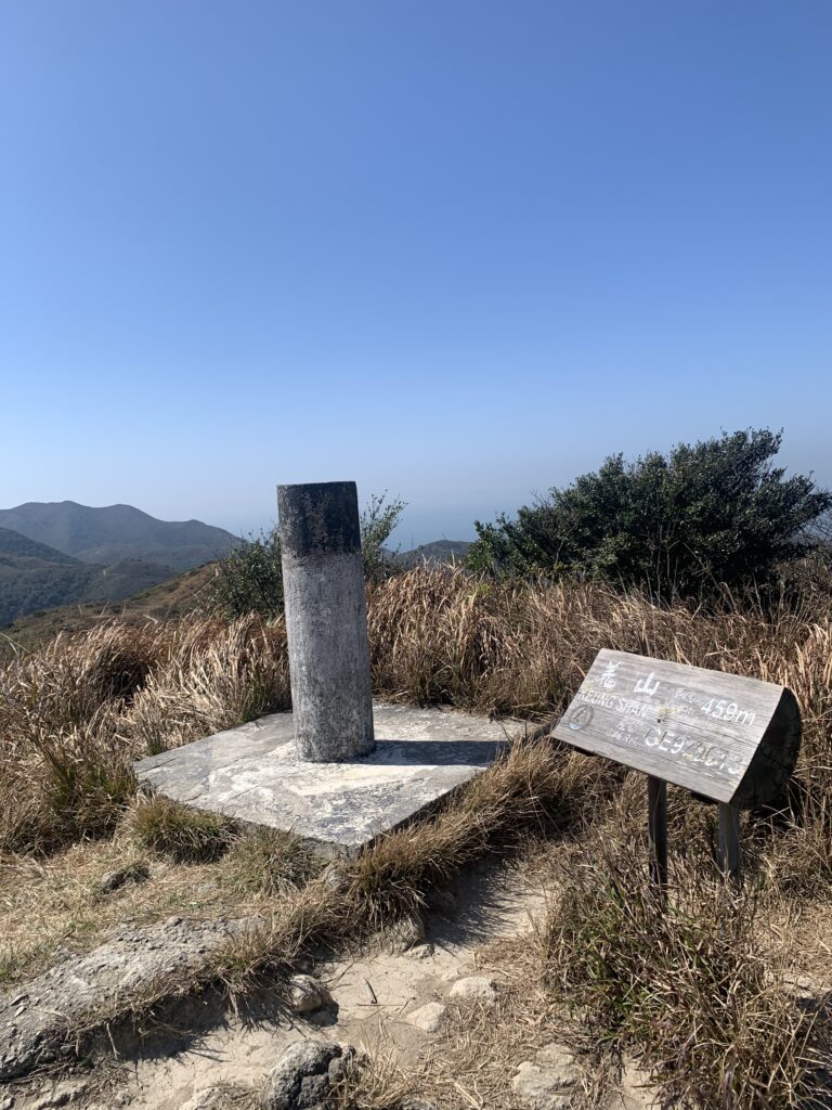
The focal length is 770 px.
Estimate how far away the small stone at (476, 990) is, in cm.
292.6
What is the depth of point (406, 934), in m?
3.299
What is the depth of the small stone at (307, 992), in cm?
290.0
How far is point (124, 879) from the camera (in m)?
3.840
